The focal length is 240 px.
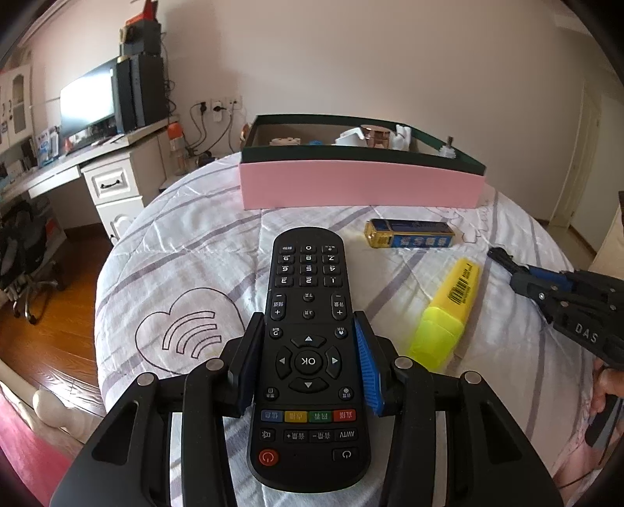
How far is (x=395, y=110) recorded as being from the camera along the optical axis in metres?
1.147

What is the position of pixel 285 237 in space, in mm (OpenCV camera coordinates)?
(-13, -12, 155)

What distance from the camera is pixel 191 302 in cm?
12.8

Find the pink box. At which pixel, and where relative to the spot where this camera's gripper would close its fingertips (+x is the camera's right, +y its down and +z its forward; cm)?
[359,187], offset (5.1, -10.0, 8.7)

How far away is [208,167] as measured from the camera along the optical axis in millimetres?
299

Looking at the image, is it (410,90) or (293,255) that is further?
(410,90)

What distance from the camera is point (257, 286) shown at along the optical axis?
142 mm

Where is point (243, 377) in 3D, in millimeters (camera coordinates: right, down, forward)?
(-21, 40, 72)

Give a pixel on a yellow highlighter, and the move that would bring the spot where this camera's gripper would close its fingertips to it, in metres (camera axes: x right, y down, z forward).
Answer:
(445, 312), offset (0.075, -0.005, -0.018)

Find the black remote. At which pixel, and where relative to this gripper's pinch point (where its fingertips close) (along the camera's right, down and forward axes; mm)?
(308, 296), offset (2, -15, -13)

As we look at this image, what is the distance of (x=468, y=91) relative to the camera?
3.382 ft

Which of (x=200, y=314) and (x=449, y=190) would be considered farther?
(x=449, y=190)

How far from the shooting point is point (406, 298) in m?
0.139

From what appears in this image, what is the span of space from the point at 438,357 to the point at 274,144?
0.310 metres

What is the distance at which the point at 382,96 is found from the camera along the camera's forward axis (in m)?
1.091

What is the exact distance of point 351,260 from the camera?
165 millimetres

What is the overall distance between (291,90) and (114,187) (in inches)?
38.46

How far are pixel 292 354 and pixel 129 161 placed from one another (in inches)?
38.16

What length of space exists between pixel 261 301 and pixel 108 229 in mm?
1157

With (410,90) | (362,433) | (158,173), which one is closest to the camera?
(362,433)
